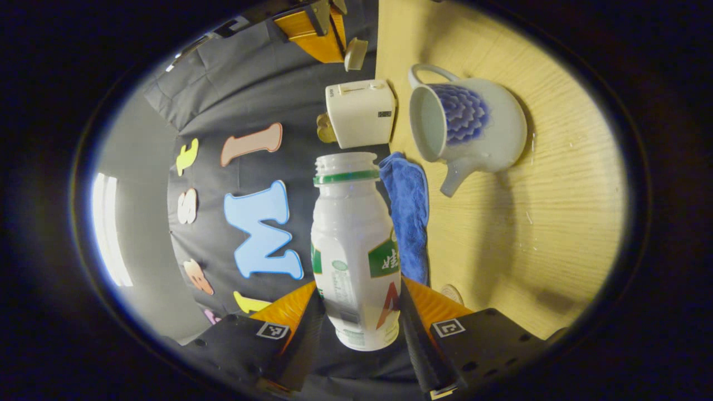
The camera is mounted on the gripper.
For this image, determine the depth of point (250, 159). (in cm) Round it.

57 cm from the camera.

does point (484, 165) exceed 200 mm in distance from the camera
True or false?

false

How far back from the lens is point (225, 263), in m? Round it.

0.57 m from the camera.

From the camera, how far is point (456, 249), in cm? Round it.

It's roughly 22 cm from the lens.

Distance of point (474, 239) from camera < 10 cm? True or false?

false

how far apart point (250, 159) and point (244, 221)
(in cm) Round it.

About 27 cm, straight-line.

